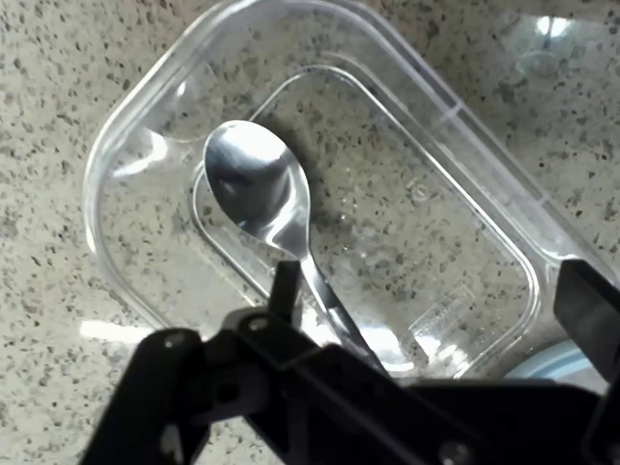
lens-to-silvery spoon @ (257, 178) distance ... 20.7 cm.
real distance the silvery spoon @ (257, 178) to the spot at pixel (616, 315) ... 14.2 cm.
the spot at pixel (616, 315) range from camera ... 12.1 cm.
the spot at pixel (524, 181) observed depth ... 20.3 cm.
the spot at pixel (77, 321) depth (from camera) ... 23.7 cm.
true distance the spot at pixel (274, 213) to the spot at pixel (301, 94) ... 5.3 cm.
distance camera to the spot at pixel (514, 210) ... 20.5 cm.
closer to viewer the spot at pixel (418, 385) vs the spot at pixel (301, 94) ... The spot at pixel (418, 385).
